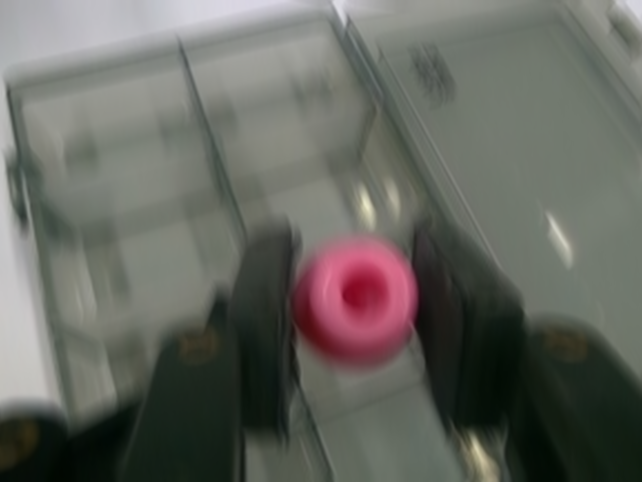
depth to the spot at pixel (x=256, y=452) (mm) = 170
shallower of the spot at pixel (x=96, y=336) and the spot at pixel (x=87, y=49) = spot at pixel (x=96, y=336)
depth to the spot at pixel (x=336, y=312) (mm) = 71
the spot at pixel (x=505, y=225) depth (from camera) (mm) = 212
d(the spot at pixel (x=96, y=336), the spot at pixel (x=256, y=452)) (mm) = 68
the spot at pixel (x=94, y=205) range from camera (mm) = 177
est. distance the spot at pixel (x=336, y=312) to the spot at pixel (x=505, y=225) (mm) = 162
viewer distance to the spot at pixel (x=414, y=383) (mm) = 184
